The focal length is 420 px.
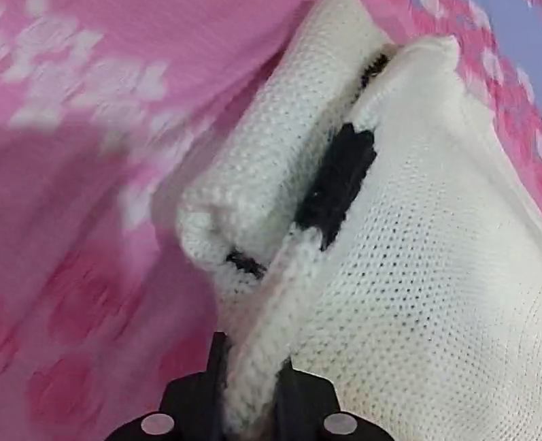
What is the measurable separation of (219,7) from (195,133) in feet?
0.282

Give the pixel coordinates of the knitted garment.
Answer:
(447,284)

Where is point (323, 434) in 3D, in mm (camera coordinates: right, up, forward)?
(11, -43, 76)

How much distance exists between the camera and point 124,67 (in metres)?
0.182

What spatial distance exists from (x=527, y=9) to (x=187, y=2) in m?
0.506

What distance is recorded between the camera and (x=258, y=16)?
0.230 metres

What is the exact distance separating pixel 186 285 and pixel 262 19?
16.2 cm

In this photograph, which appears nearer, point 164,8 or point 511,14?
point 164,8

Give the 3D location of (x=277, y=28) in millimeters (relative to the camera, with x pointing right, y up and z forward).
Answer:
(5, 116, 234)

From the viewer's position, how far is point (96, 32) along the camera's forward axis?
0.585ft

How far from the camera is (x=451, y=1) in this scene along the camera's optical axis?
1.184ft

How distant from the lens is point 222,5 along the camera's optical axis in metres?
0.219

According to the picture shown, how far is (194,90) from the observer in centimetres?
19.7

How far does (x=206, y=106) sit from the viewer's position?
7.79 inches

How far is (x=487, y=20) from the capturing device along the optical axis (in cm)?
39.5

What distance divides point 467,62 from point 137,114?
0.312m

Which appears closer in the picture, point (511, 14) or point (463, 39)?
point (463, 39)

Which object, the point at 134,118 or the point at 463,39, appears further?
the point at 463,39
